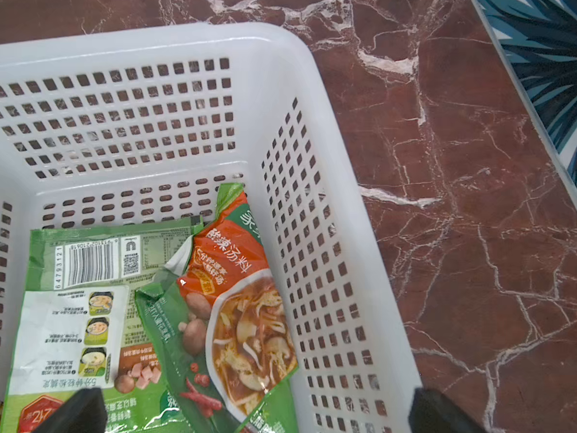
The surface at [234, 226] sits 0.253 metres from the camera.
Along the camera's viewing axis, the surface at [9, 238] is 0.229 metres out.
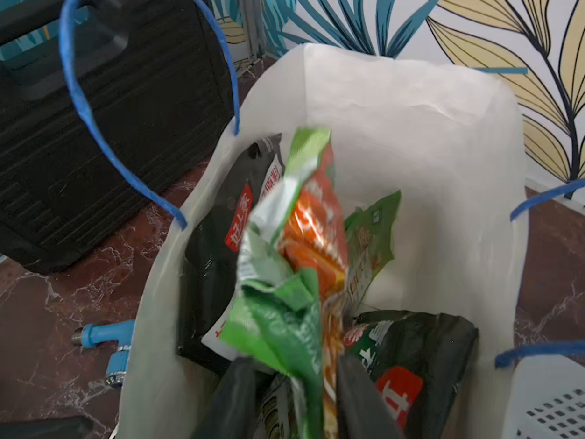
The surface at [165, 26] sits 0.358 metres from the camera.
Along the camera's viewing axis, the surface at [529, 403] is 0.335 metres out.
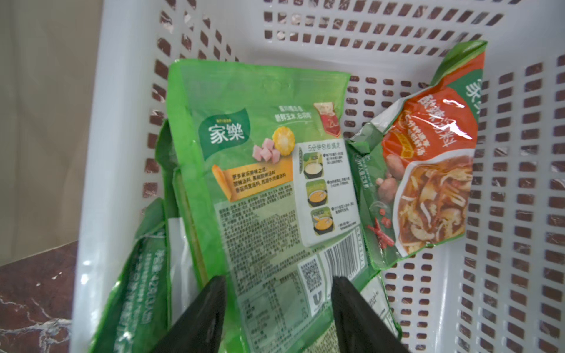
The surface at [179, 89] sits 0.088 metres from the camera.
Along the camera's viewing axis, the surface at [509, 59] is 0.142 metres out.
